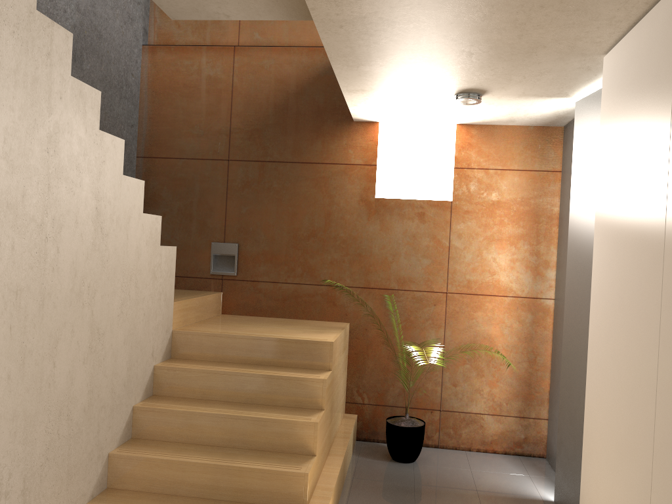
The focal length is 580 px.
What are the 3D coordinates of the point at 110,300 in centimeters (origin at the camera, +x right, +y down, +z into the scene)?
(-114, 25, 295)

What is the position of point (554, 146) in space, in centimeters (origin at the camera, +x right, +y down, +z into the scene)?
(167, -81, 443)

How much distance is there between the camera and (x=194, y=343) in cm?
373

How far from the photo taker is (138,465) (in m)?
2.99

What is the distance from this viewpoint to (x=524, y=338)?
445cm

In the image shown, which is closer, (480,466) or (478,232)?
(480,466)

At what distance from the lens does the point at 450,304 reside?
14.8ft

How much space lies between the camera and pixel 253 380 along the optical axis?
11.2 feet

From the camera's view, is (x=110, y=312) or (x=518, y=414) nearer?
(x=110, y=312)

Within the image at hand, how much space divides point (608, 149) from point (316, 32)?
9.26 ft

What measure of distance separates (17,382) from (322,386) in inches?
64.3

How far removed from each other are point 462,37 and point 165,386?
255 cm

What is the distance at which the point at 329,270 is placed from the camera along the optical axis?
463 centimetres

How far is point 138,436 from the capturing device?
3.25m

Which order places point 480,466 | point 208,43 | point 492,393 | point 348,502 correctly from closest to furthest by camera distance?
point 348,502
point 480,466
point 492,393
point 208,43

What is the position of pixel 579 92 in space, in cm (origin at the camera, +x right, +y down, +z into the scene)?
(148, -96, 352)

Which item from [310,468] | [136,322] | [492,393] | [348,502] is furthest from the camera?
[492,393]

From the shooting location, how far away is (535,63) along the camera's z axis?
3.05 metres

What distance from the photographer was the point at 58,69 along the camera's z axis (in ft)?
7.92

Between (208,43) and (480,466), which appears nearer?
(480,466)

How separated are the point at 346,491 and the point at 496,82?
104 inches

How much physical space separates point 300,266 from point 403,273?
0.82m

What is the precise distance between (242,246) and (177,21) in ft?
6.54
